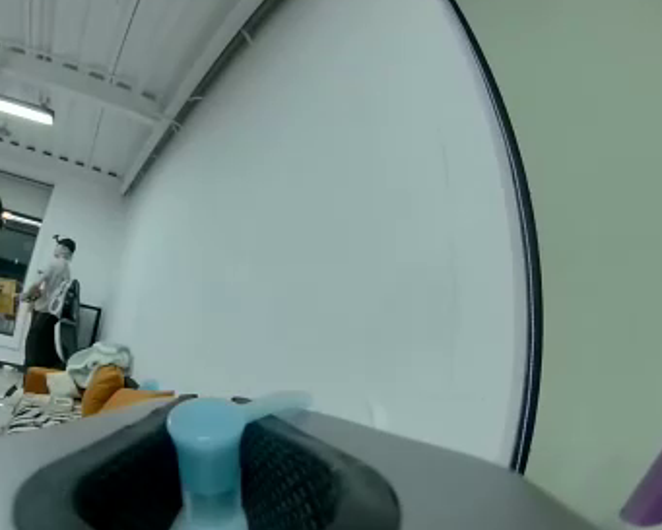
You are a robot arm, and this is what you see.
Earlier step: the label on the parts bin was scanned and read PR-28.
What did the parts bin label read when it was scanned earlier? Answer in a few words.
It read PR-28

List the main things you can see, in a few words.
Light blue object, person, cushions, ceiling light, white wall

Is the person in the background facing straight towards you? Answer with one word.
No

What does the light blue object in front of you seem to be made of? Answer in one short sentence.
It seems to be made of plastic.

Distance of the spot at (181,426) from camera < 40 mm?
no

